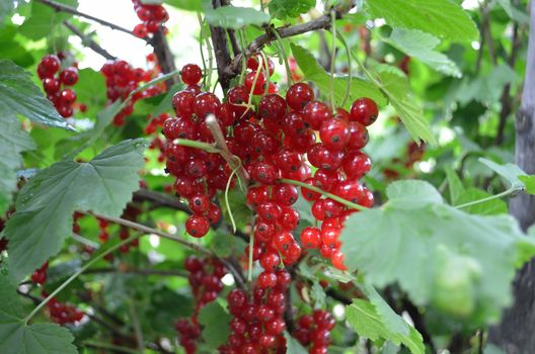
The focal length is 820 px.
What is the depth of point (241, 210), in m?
0.341
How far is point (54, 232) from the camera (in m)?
0.294
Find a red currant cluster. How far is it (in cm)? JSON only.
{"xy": [196, 161], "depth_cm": 30.7}
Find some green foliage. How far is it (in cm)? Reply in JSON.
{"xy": [68, 198], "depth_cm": 30.3}
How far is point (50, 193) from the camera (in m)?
0.308
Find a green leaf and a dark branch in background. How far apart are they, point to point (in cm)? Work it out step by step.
Green leaf: at (438, 256), depth ~ 24.1 cm
Dark branch in background: at (172, 205), depth ~ 42.4 cm
Offset in the image plane ~ 10.0 cm
Depth offset = 42.4 - 24.1 = 18.3 cm
Distance = sqrt(offset in the image plane**2 + depth offset**2) = sqrt(10.0**2 + 18.3**2) = 20.9 cm
